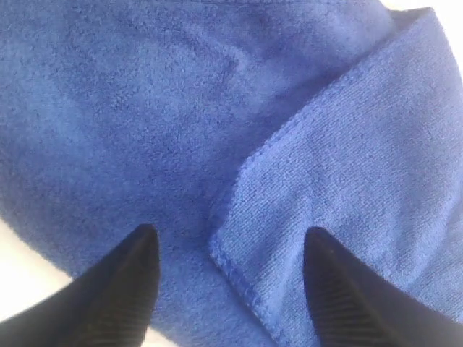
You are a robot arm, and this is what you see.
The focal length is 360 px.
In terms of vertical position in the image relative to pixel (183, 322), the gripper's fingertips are further up.
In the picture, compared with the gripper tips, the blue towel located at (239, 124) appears higher.
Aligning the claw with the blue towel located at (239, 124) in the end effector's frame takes 5 millimeters to the right and 34 millimeters up.
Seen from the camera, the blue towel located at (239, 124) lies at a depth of 147 millimeters.
